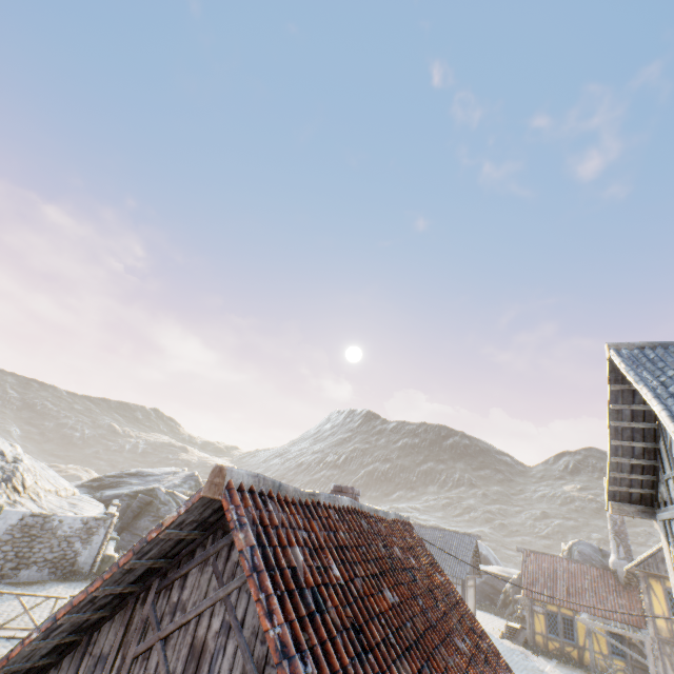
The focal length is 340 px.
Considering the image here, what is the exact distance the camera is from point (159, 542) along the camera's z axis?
12.0 feet

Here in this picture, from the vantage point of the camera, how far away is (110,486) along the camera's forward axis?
3528 centimetres

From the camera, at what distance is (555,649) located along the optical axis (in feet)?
72.1

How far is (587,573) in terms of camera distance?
23.9m

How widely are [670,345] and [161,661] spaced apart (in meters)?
9.64

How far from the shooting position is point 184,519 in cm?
365

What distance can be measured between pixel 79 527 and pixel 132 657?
66.8 ft

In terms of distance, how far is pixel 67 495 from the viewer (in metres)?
29.0

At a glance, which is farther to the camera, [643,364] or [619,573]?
[619,573]

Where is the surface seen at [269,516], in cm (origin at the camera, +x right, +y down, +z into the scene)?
(-75, 199, 374)

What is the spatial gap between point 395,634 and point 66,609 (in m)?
3.71

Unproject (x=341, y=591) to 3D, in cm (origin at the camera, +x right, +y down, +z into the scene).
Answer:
(6, 296, 392)

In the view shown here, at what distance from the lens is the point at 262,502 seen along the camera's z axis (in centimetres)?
385

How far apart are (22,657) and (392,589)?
447 cm

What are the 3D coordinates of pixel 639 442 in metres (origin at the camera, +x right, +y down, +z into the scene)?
(6.51, 2.28, 7.25)

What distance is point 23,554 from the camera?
53.9 feet

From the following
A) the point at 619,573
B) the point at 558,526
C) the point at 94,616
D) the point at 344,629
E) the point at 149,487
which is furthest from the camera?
the point at 558,526

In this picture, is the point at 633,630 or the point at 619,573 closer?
the point at 633,630

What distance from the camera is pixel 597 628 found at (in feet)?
70.1

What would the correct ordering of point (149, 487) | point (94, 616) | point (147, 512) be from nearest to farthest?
point (94, 616) → point (147, 512) → point (149, 487)

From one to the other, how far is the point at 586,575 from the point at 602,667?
15.8 feet

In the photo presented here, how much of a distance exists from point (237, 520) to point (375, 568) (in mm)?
2936
